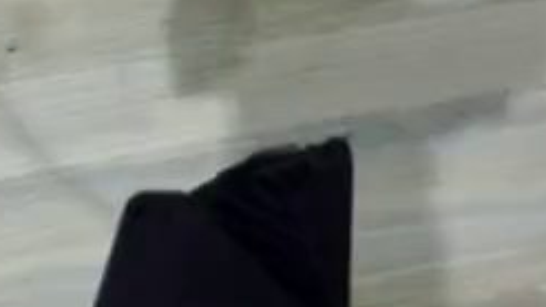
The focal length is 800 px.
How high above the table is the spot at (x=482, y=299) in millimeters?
0 millimeters
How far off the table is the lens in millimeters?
401 millimeters
